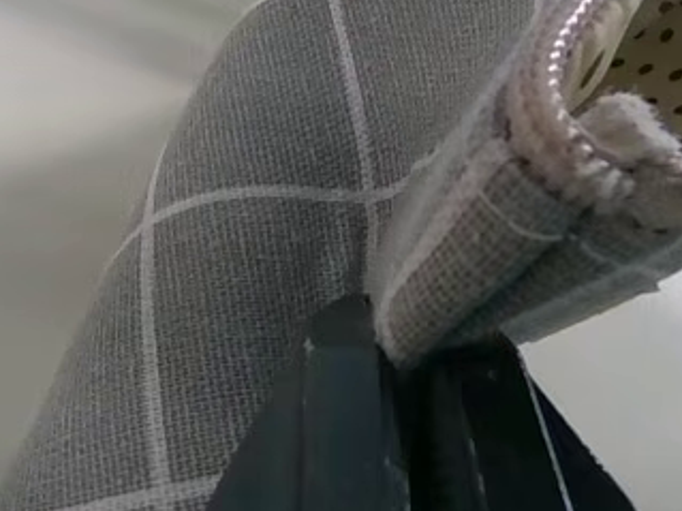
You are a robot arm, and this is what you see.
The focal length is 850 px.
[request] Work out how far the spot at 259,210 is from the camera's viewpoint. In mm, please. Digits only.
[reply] 119
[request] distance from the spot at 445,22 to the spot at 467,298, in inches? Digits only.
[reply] 2.5
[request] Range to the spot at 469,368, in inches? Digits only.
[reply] 2.8
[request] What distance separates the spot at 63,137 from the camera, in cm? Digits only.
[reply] 18.0
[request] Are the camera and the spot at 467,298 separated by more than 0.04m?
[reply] Yep.
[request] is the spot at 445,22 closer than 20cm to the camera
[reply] Yep.
